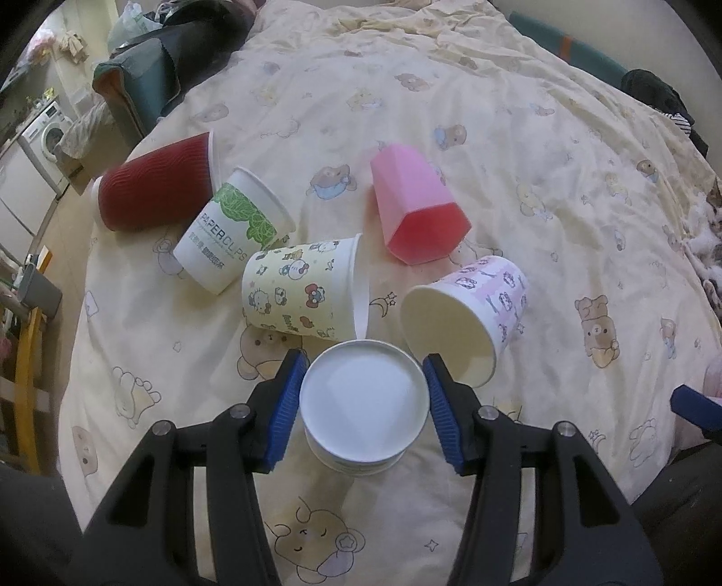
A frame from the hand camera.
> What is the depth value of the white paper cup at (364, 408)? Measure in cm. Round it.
Approx. 9 centimetres.
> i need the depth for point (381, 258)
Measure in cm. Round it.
Approx. 22 centimetres.
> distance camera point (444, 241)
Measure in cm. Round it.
Approx. 20 centimetres.
